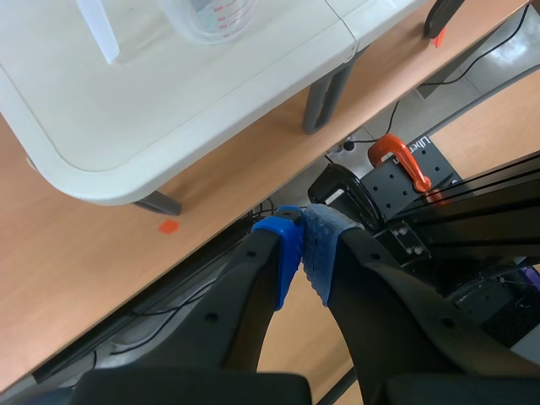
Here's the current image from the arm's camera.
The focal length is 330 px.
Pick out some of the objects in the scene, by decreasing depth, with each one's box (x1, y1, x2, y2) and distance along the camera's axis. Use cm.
orange clamp: [368, 133, 432, 193]; 47.1 cm
clear plastic measuring cup: [159, 0, 256, 43]; 27.2 cm
white folding table: [0, 0, 425, 213]; 25.8 cm

